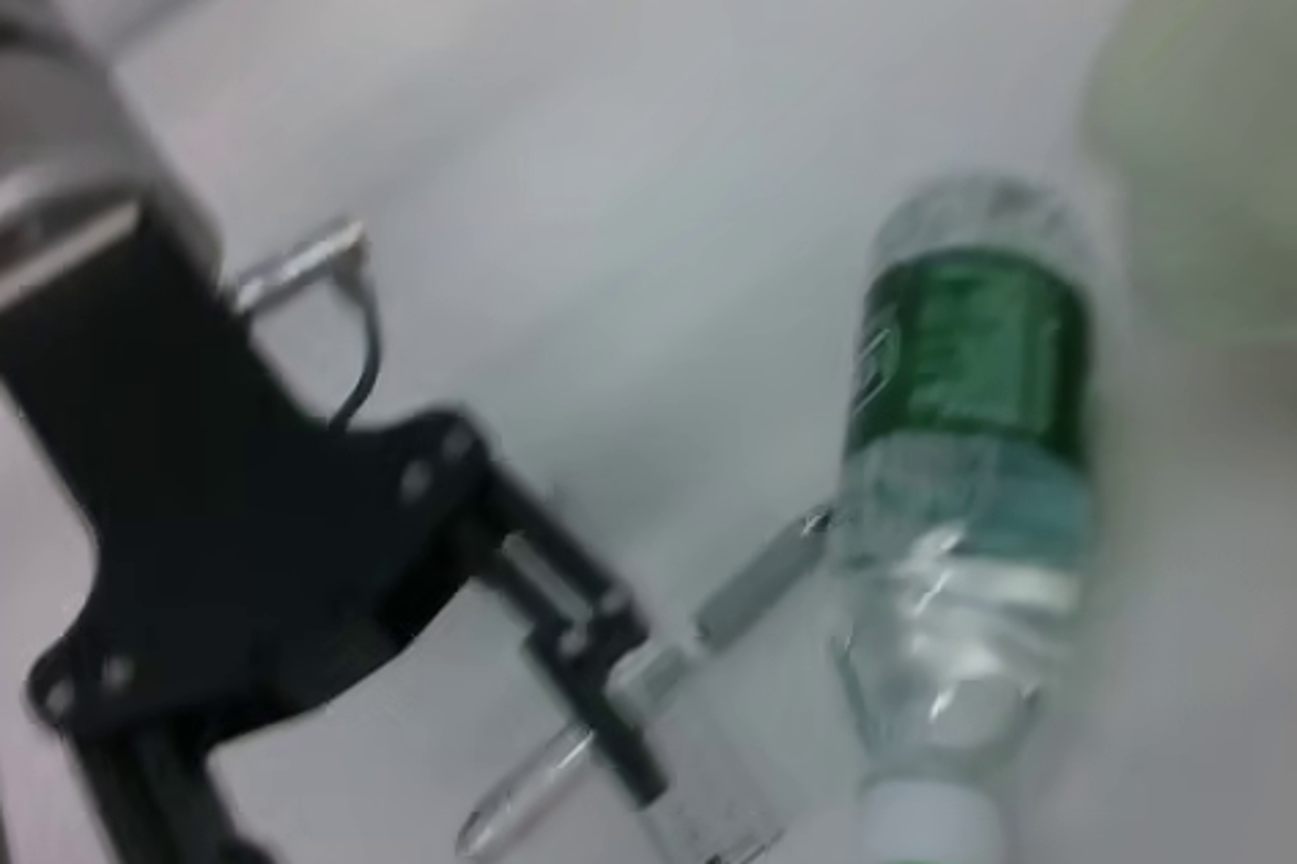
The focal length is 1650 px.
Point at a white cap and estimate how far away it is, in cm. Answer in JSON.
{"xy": [933, 835], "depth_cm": 34.0}
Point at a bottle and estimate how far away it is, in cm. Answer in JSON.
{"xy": [963, 530], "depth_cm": 36.1}
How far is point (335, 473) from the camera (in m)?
0.305
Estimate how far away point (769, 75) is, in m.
0.553
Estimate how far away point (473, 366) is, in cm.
53.5
